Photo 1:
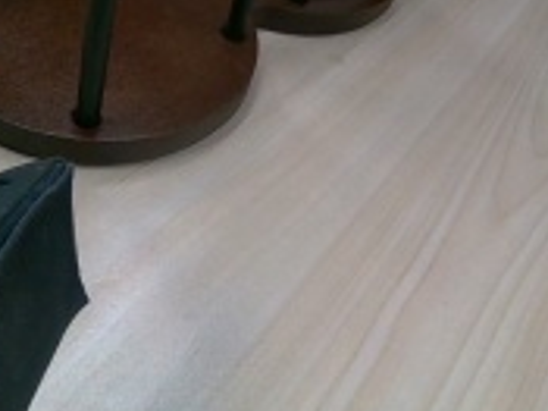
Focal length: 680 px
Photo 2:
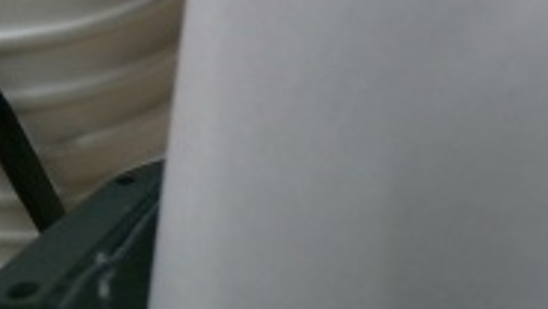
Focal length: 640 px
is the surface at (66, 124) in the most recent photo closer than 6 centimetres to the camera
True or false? False
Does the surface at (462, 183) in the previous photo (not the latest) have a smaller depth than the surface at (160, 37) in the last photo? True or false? False
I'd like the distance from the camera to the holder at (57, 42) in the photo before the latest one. 20.4 centimetres
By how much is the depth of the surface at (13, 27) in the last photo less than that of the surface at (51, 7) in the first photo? 8.5 centimetres
